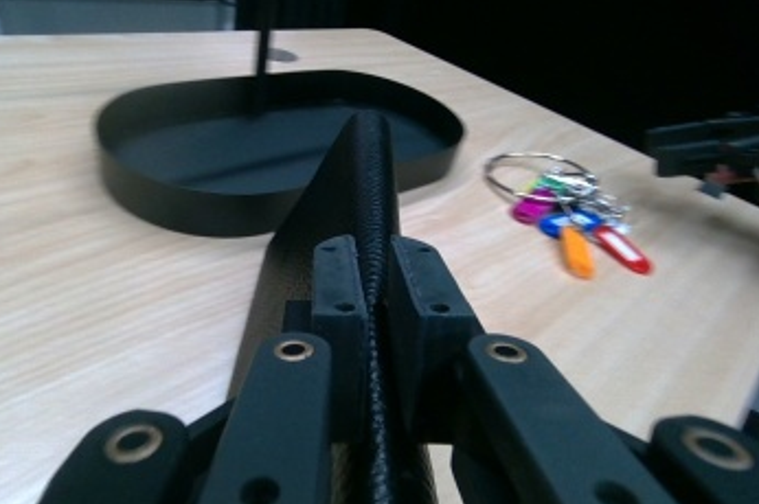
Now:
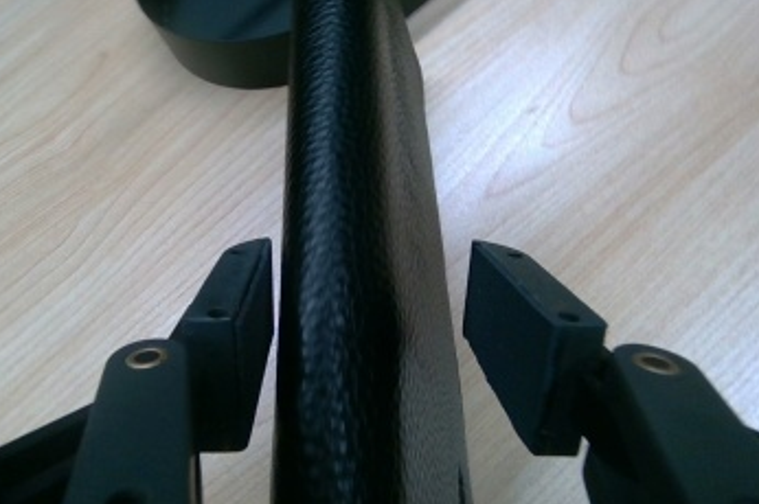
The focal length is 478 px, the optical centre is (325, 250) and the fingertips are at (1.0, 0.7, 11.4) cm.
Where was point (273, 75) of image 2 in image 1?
[195, 224]
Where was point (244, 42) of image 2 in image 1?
[183, 188]
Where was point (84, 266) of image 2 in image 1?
out of view
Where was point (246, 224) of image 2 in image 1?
[133, 329]
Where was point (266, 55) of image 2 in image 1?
[196, 205]
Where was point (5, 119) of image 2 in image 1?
out of view
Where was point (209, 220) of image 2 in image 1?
[93, 317]
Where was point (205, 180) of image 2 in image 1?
[100, 284]
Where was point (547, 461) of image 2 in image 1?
out of view
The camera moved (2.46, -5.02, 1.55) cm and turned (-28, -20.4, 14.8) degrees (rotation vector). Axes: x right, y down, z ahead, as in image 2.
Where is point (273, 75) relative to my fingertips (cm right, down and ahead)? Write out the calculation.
Match in image 1: (195, 224)
Lens distortion: small
Corrected for the turn = (195, 224) rotated by (28, 20.4, -14.8) degrees = (328, -15)
Disparity in y = -15 - 75 = -90 px
Pixels from centre = -15 - 250 = -265 px
Depth = (focal length * move down - pixels from centre * move ahead) / disparity = (478 * (-5.02) - (-265) * 1.55) / (-90) = (-2399.56 - (-410.75)) / (-90) = -1988.81 / (-90) = 22.1 cm
Right of the camera = (x - centre x) * depth / focal length = (273 - 325) * 22.1 / 478 = -2.4 cm
Down from the camera = (y - centre y) * depth / focal length = (75 - 250) * 22.1 / 478 = -8.1 cm
From the fingertips = (right, down, depth) - fingertips = (-2.4, -8.1, 22.1) - (1.0, 0.7, 11.4) = (-3.4, -8.8, 10.7) cm
Between the fingers? no
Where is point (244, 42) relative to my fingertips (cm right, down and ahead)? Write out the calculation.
Match in image 1: (183, 188)
Lens distortion: small
Corrected for the turn = (183, 188) rotated by (28, 20.4, -14.8) degrees = (303, -53)
Disparity in y = -53 - 42 = -95 px
Pixels from centre = -53 - 250 = -303 px
Depth = (focal length * move down - pixels from centre * move ahead) / disparity = (478 * (-5.02) - (-303) * 1.55) / (-95) = (-2399.56 - (-469.65)) / (-95) = -1929.91 / (-95) = 20.3 cm
Right of the camera = (x - centre x) * depth / focal length = (244 - 325) * 20.3 / 478 = -3.4 cm
Down from the camera = (y - centre y) * depth / focal length = (42 - 250) * 20.3 / 478 = -8.8 cm
From the fingertips = (right, down, depth) - fingertips = (-3.4, -8.8, 20.3) - (1.0, 0.7, 11.4) = (-4.4, -9.5, 8.9) cm
Between the fingers? no
